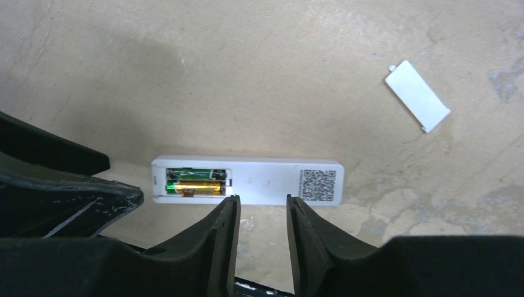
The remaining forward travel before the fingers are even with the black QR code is 0.046 m.
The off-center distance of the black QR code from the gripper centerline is 0.041 m right.
